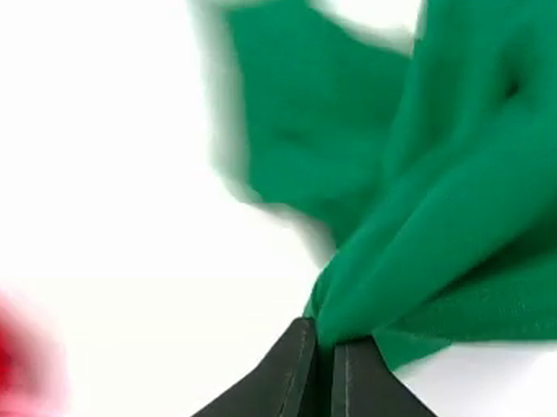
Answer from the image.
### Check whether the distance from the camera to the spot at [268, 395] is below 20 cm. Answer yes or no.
yes

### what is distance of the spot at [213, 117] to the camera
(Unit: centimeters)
In this image, the depth of the spot at [213, 117] is roughly 36.8 cm.

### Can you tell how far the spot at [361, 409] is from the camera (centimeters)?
The estimated depth of the spot at [361, 409] from the camera is 8.8 cm.

